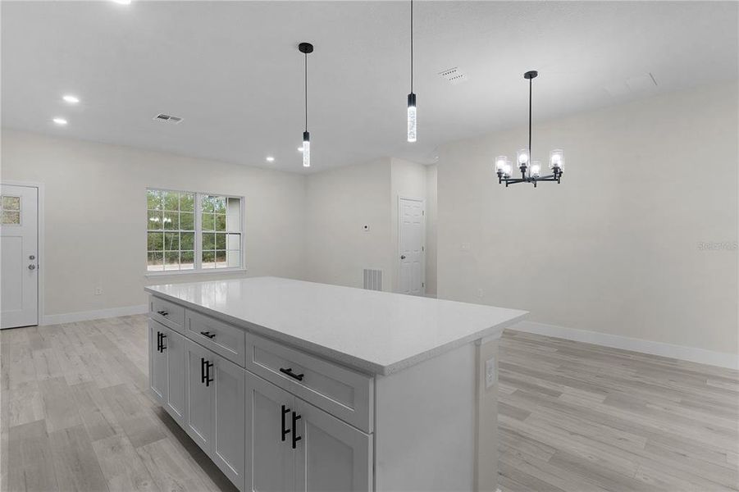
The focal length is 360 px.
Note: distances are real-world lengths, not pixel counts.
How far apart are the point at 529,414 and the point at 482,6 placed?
2.81m

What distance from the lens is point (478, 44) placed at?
278 cm

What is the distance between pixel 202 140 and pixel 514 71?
14.8 feet

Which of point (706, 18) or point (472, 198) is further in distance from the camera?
point (472, 198)

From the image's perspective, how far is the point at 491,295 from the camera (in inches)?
199

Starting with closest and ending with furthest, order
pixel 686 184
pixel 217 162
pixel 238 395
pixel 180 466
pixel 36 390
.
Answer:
pixel 238 395 → pixel 180 466 → pixel 36 390 → pixel 686 184 → pixel 217 162

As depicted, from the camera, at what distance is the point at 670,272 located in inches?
146

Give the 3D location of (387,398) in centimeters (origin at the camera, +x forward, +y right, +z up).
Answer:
(108, 5, -46)

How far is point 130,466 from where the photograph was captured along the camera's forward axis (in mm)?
1960

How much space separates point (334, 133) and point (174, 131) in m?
2.25

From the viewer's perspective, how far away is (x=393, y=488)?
109 centimetres

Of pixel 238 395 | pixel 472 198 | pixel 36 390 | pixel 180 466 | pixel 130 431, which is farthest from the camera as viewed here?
pixel 472 198

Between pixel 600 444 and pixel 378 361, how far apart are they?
199 cm

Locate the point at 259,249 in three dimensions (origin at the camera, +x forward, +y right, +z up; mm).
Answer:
(7457, -2307, -77)

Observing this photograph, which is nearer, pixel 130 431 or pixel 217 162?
pixel 130 431

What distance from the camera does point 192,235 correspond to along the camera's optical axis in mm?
6711

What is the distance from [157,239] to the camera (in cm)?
625

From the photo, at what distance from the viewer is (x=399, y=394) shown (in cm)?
112

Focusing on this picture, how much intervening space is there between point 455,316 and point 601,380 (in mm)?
2393

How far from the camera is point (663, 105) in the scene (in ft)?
12.3

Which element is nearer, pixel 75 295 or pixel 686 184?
pixel 686 184

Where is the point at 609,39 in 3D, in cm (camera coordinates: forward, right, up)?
(271, 183, 157)

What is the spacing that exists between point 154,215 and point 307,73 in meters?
4.48
